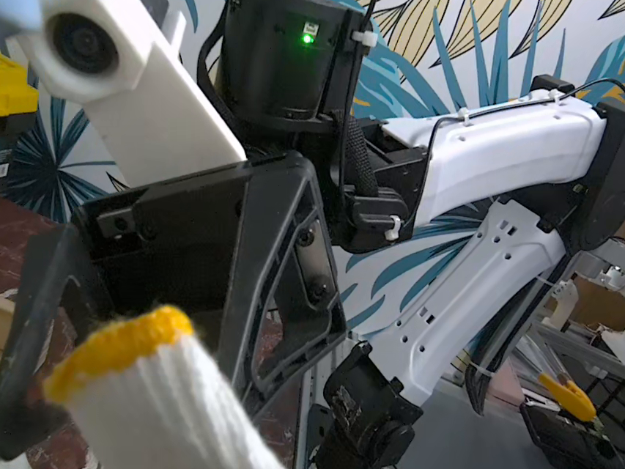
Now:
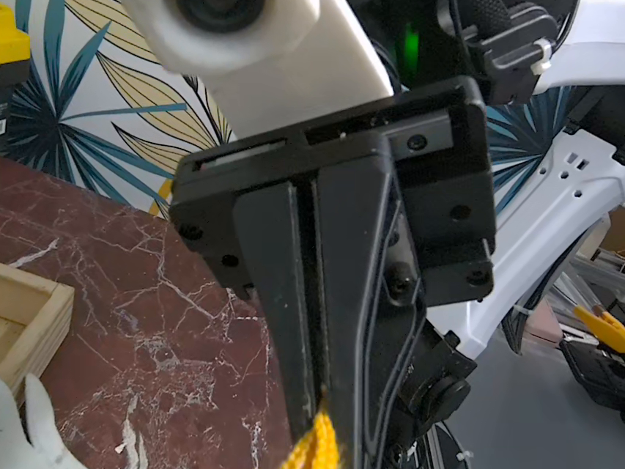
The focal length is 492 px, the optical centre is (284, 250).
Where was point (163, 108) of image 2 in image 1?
hidden
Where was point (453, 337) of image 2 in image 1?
[397, 383]
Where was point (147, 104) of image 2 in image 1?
hidden
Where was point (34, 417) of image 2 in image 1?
hidden
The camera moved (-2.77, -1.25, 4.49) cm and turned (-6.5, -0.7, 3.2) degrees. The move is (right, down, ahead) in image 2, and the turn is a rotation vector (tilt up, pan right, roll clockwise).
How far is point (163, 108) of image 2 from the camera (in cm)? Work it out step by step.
Match in image 1: hidden, so can't triangulate
Estimated depth ≈ 69.7 cm
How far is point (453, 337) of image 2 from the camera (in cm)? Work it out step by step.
Match in image 1: (397, 383)
Lens distortion: small, but non-square pixels can throw off triangulation
Estimated depth ≈ 41.2 cm
